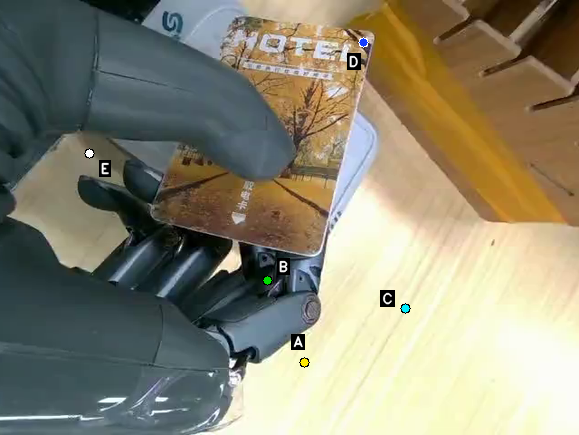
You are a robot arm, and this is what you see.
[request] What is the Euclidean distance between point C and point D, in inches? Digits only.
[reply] 7.2
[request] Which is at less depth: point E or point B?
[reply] point B
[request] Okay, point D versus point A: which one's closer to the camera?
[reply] point D
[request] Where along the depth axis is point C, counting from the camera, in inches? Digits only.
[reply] 10.2
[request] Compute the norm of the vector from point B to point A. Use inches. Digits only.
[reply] 4.9
